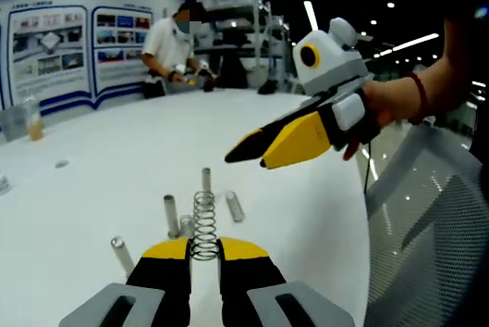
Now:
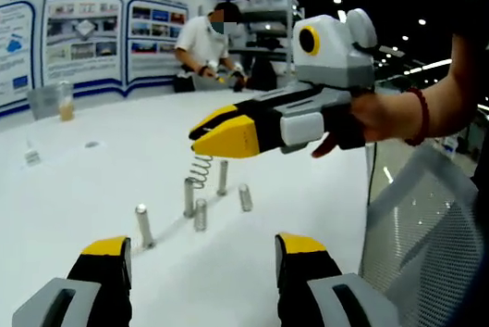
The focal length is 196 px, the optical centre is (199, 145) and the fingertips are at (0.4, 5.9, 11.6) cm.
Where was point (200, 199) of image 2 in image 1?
[184, 217]
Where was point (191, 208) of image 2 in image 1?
[176, 228]
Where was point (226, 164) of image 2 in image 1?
[209, 172]
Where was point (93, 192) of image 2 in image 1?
[67, 219]
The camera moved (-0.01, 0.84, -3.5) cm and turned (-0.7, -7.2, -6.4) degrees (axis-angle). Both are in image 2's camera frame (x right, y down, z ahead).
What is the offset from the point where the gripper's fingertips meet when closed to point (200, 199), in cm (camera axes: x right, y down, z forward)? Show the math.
Match in image 1: (184, 217)
Lens distortion: too large to triangulate
Depth ≈ 27.9 cm
Right of the camera ≈ 0.1 cm
Down from the camera ≈ 7.9 cm
Offset = (right, down, depth) - fingertips = (0.1, 7.9, 27.9) - (0.4, 5.9, 11.6) = (-0.3, 2.0, 16.3) cm
Between the fingers? no
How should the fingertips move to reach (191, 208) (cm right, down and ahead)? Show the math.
Match in image 1: (176, 228)
Lens distortion: too large to triangulate
Depth ≈ 25.2 cm
Right of the camera ≈ -1.0 cm
Down from the camera ≈ 8.4 cm
Offset = (right, down, depth) - fingertips = (-1.0, 8.4, 25.2) - (0.4, 5.9, 11.6) = (-1.4, 2.5, 13.6) cm
Between the fingers? no
